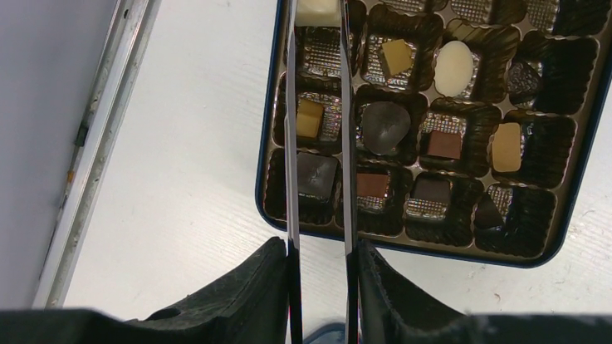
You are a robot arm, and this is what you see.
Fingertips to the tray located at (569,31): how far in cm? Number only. 20.2
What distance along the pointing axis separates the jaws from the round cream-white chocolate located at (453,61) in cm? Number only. 13.1
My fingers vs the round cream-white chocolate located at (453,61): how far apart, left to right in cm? right 7.9
